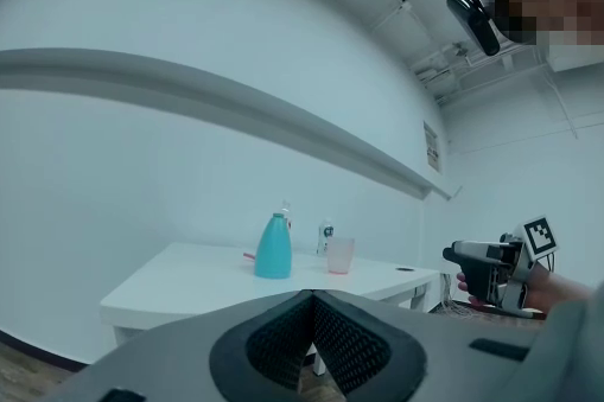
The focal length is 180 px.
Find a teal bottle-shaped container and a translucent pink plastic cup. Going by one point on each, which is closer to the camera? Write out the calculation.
Teal bottle-shaped container: at (272, 248), depth ≈ 36.3 cm
Translucent pink plastic cup: at (339, 255), depth ≈ 45.9 cm
Comparison: 36.3 < 45.9
Closer: teal bottle-shaped container
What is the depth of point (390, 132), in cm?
134.1
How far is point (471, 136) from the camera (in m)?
2.024
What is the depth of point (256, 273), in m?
0.357
